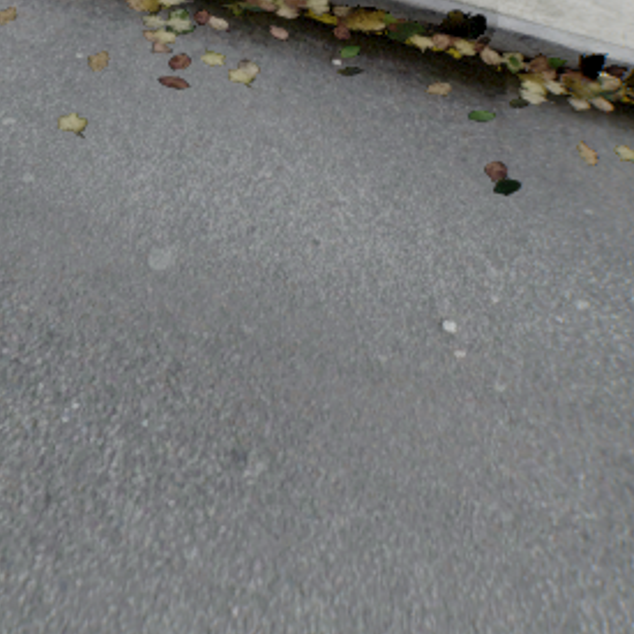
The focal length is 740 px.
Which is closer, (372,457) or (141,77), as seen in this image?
(372,457)

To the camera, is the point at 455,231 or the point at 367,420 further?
the point at 455,231

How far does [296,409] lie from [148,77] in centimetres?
201

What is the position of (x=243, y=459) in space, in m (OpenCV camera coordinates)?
(-0.27, 0.47, 2.54)

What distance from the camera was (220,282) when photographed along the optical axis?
2976 mm

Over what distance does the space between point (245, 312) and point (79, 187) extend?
0.93 metres

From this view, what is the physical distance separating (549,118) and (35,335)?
3.19 m

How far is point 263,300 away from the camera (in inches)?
118

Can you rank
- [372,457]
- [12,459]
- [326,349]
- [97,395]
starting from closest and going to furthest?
1. [12,459]
2. [97,395]
3. [372,457]
4. [326,349]

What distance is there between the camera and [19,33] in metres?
3.61

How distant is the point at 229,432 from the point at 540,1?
12.4 ft

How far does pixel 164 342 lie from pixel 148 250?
0.46m

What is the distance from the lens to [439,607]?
2.46 m

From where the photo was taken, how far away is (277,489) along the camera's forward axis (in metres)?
2.52

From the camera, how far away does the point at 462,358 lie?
311 cm

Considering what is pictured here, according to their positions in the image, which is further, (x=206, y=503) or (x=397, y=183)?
(x=397, y=183)

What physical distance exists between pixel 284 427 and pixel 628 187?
8.21 feet

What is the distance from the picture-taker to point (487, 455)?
286 cm

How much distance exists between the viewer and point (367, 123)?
12.9 ft

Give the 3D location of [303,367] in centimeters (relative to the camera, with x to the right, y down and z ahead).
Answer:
(-7, 18, 285)

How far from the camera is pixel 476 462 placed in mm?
2831

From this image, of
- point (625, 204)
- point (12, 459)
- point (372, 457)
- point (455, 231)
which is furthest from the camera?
point (625, 204)

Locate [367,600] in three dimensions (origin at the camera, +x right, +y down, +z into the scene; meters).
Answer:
(0.12, 0.83, 2.40)
